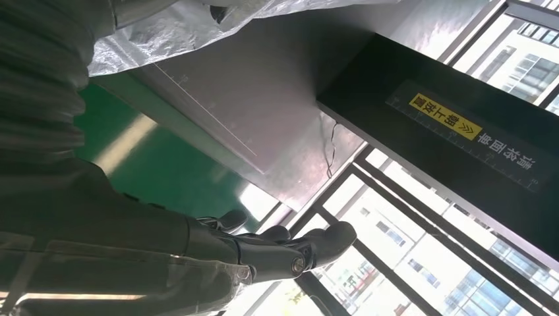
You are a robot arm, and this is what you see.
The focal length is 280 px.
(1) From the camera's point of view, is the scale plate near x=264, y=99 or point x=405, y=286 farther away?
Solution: point x=405, y=286
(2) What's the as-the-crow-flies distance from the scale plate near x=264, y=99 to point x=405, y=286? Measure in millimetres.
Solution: approx. 2594 millimetres
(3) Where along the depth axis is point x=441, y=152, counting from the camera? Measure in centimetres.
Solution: approx. 36.1 centimetres
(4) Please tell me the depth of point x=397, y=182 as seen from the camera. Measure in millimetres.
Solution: approx. 2657 millimetres
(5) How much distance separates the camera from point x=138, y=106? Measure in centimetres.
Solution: approx. 27.9 centimetres
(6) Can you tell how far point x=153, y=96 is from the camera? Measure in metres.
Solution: approx. 0.273 metres
